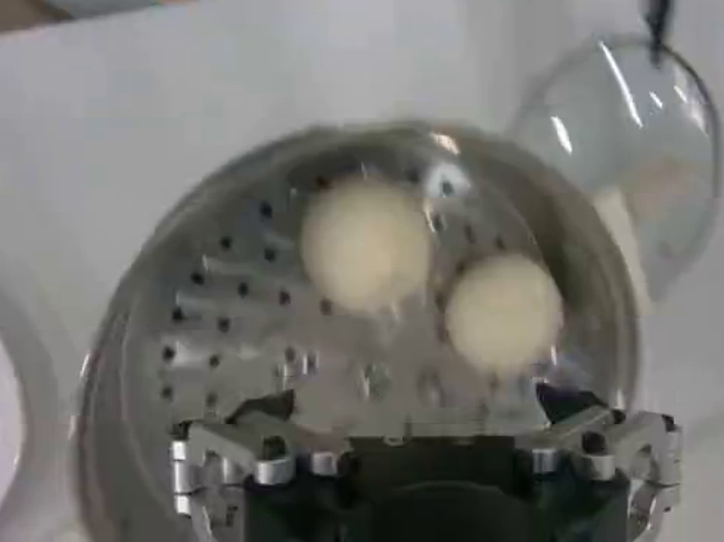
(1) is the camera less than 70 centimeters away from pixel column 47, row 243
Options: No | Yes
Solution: Yes
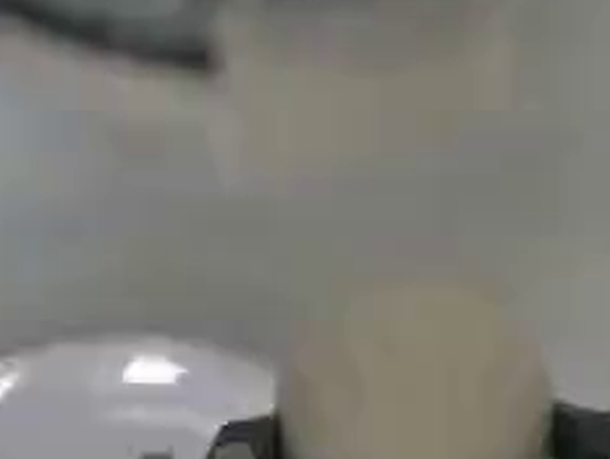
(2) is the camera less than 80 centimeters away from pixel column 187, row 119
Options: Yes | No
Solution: Yes
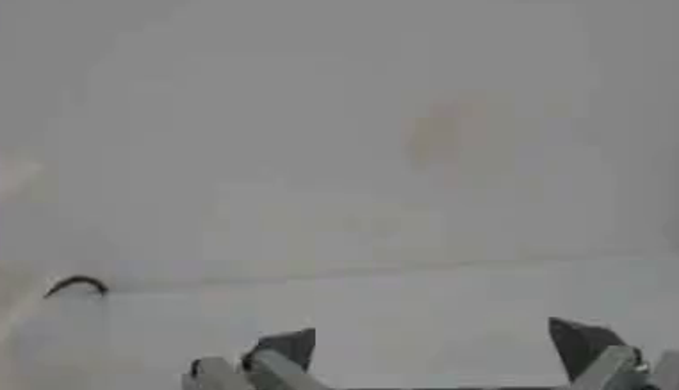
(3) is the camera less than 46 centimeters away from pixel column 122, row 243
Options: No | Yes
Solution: No
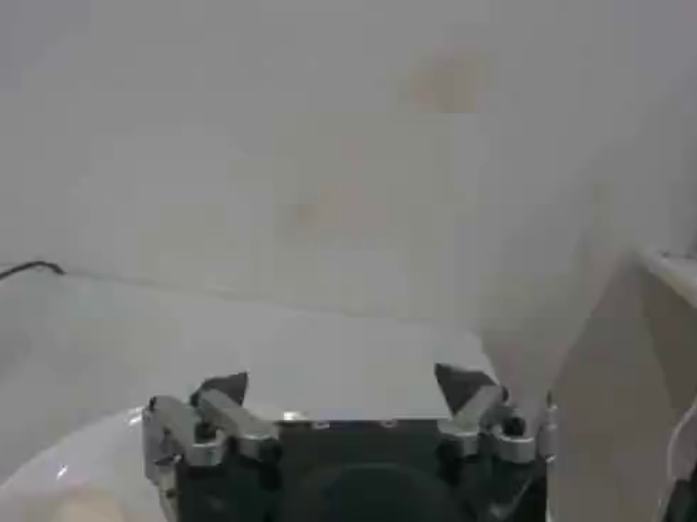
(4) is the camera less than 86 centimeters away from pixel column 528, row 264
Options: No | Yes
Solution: Yes
